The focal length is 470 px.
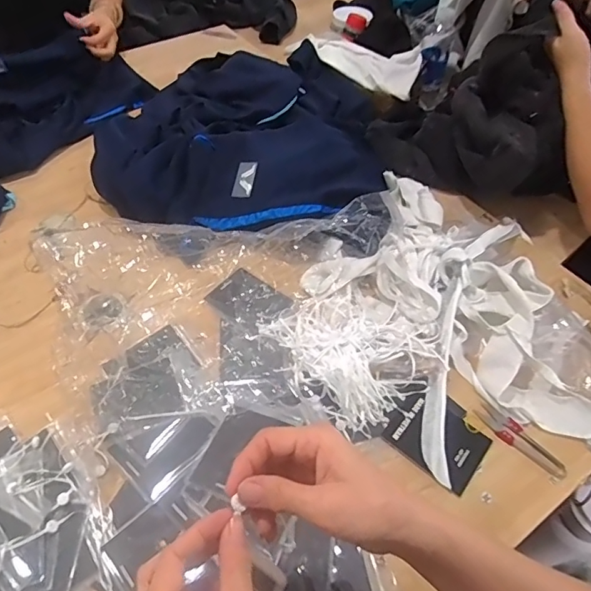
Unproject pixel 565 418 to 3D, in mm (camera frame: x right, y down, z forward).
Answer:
(302, 137, 553)

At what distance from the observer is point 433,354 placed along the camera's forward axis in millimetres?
577

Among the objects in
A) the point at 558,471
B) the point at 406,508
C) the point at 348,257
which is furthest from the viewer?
the point at 348,257

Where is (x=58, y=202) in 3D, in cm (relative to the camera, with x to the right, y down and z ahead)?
(-38.9, -15.2, 74.9)

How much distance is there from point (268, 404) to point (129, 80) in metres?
0.764

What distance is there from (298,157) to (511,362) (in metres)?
0.399

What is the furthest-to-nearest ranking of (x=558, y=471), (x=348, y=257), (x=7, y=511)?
(x=348, y=257)
(x=558, y=471)
(x=7, y=511)

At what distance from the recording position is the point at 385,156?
0.814 meters

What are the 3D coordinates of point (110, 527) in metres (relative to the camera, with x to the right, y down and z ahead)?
(-0.185, 0.231, 0.467)

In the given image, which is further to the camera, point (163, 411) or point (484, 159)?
point (484, 159)

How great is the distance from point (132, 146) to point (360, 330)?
447 mm

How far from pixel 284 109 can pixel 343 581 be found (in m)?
0.686

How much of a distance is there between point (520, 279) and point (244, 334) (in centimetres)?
36.3

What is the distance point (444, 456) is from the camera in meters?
0.529

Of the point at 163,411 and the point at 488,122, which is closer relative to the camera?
the point at 163,411

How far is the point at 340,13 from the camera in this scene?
1005 mm

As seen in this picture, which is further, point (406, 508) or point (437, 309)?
point (437, 309)

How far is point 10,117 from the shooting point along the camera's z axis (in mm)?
807

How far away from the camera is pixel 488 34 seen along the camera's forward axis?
3.000 feet

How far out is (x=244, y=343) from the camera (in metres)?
0.594

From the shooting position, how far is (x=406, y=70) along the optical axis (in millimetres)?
881

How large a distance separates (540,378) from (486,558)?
0.312 metres

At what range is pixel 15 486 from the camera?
46.9 cm
